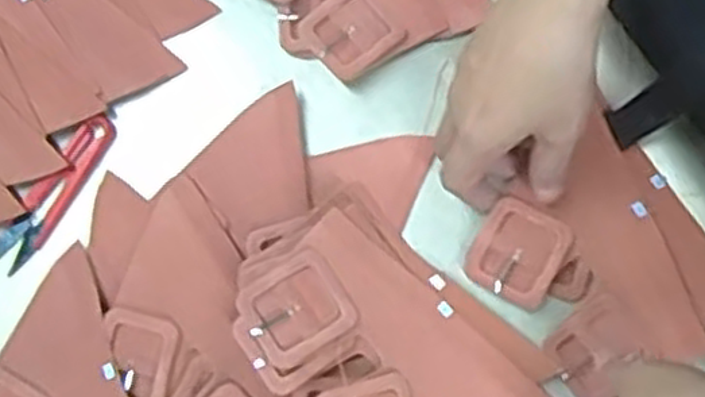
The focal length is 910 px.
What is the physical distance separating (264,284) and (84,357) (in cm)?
12.0

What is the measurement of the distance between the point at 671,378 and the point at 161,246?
27.0 cm

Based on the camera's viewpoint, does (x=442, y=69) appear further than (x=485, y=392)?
Yes

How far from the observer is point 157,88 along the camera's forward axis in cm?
54.3

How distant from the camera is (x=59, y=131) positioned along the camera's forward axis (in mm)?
524

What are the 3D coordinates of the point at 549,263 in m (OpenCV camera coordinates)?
(0.107, 0.035, 0.494)

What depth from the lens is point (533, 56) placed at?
412 mm

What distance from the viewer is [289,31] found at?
539 millimetres

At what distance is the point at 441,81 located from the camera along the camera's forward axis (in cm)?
53.4

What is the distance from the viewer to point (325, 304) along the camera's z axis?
46.6 centimetres

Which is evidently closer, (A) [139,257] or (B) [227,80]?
(A) [139,257]

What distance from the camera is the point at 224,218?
51.1 centimetres

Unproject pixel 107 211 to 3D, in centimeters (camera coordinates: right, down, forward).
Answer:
(-14.0, 0.7, 51.9)

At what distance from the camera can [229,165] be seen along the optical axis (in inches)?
20.42

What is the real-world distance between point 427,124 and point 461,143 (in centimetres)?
7.6

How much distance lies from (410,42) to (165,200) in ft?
0.553

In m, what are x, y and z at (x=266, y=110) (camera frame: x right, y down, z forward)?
(-0.050, -0.051, 0.525)

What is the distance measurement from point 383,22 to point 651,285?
0.211 m

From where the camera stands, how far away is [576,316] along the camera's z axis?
497mm

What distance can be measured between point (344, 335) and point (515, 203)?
0.123 meters
